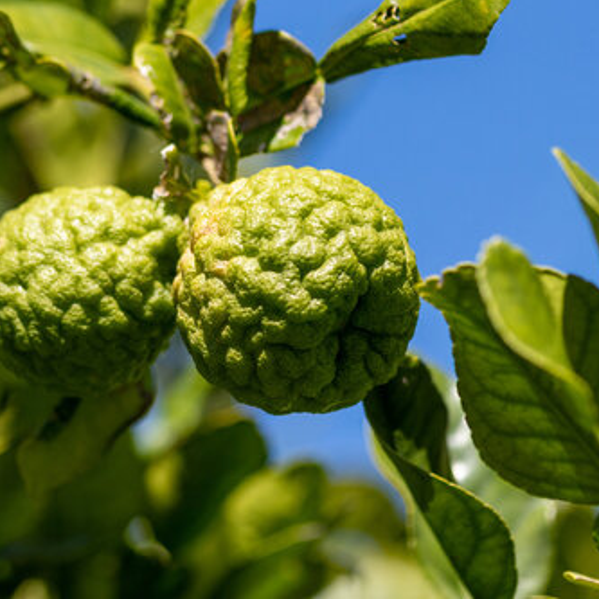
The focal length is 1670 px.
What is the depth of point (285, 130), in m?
0.407
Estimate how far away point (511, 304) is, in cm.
31.7
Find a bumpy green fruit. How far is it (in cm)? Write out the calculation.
Pixel: (297, 290)
Edges: (256, 175), (339, 407)
Size in pixels = √((339 − 256)² + (407 − 175)²) = 246 px
Physical size ≈ 5.3 cm
Distance = focal length × physical size / size in pixels = 1670 × 5.3 / 246 = 36.0 cm
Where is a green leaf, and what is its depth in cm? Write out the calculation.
Pixel: (518, 403)
Edges: (432, 279), (587, 502)
Size in pixels = √((587 − 432)² + (502 − 279)²) = 272 px
Physical size ≈ 5.7 cm
Distance = focal length × physical size / size in pixels = 1670 × 5.7 / 272 = 35.0 cm
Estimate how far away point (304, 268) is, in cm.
35.8
